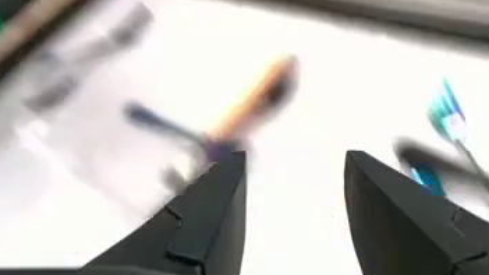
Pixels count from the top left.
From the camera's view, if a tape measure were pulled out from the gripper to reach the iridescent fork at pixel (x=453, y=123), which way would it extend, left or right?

Right.

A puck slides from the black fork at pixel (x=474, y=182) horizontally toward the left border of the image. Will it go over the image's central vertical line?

Yes.

